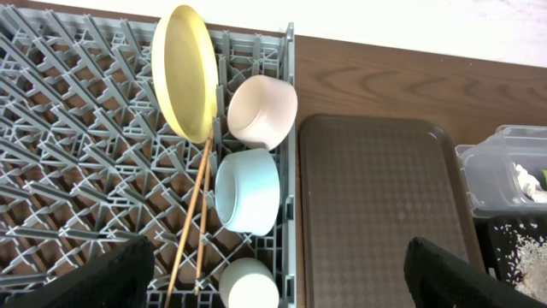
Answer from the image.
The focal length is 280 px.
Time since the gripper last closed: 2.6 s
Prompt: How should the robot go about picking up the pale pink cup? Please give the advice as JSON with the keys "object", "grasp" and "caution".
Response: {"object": "pale pink cup", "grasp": "pinch the rim or wall gently", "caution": "avoid knocking the yellow plate and the light blue cup beside it"}

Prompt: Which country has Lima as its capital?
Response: Peru

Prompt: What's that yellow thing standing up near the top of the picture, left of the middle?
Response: A yellow plate

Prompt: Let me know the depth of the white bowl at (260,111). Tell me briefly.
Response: Roughly 374 millimetres.

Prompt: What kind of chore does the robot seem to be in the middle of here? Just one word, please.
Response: Tidying

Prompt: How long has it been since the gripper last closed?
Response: 2.6 seconds

